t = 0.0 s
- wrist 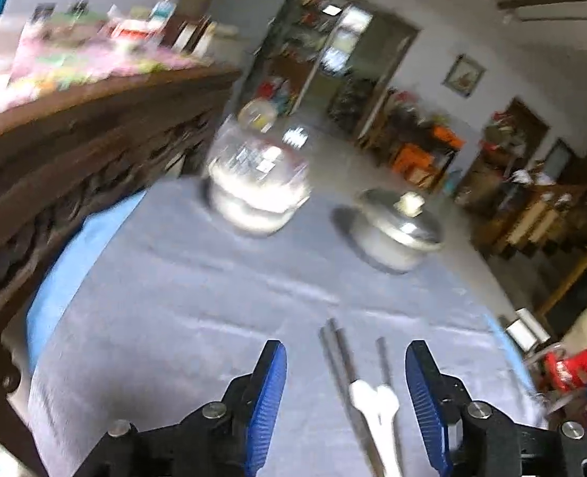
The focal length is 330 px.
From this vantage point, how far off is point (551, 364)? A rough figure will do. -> 129 cm.
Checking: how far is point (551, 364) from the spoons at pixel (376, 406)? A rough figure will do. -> 169 cm.
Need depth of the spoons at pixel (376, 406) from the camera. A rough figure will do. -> 35 cm.
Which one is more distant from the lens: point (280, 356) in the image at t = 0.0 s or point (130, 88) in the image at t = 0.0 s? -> Point (130, 88) in the image at t = 0.0 s.
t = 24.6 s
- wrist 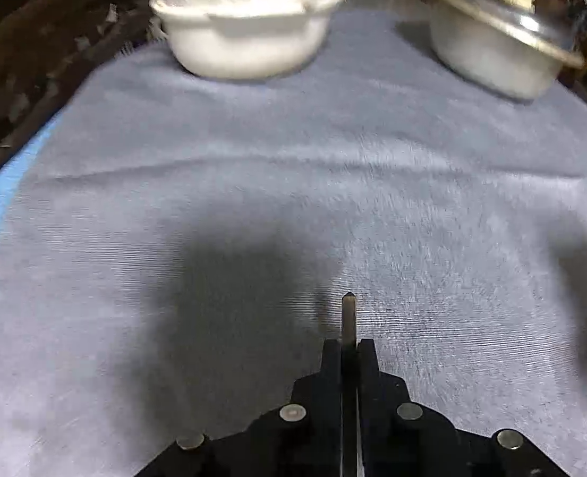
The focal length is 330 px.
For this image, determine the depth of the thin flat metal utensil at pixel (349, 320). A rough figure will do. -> 13 cm.
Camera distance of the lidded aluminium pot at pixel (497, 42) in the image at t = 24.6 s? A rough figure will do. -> 26 cm.
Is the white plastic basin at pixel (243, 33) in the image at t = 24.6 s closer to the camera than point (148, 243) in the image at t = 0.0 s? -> Yes.
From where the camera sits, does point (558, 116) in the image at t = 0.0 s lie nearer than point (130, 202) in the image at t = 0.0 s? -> No.
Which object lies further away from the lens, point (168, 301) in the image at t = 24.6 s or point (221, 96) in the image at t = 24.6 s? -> Point (221, 96) in the image at t = 24.6 s.
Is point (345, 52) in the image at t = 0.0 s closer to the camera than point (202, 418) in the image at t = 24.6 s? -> No.
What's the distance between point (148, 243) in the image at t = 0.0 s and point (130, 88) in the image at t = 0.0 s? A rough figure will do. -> 22 cm.
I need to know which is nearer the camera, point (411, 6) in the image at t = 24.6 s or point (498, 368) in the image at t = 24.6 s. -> Point (498, 368) in the image at t = 24.6 s.
